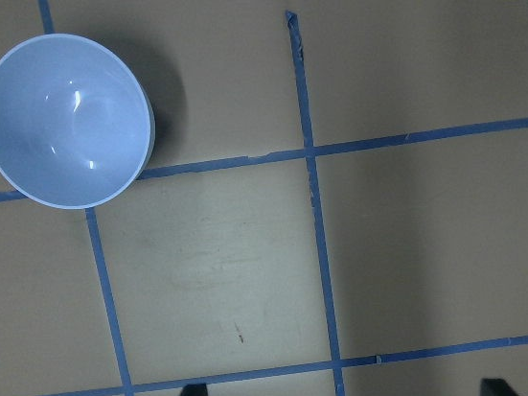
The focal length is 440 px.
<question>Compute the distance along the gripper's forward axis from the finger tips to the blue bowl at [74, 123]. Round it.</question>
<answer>0.30 m</answer>
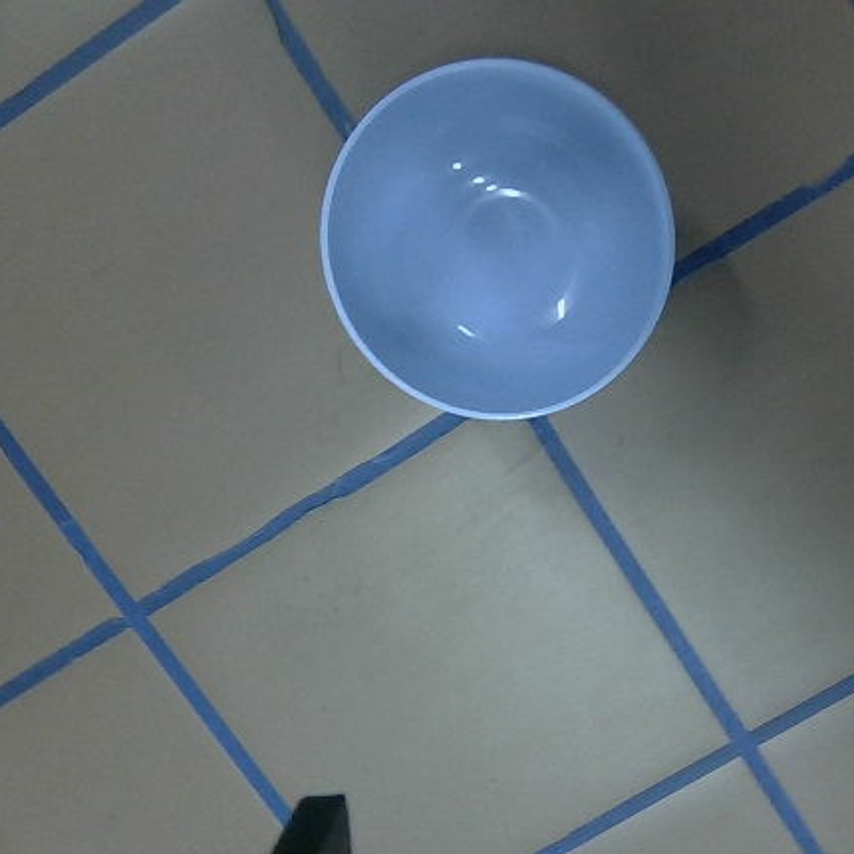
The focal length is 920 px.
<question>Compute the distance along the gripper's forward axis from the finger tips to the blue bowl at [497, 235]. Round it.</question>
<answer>0.30 m</answer>
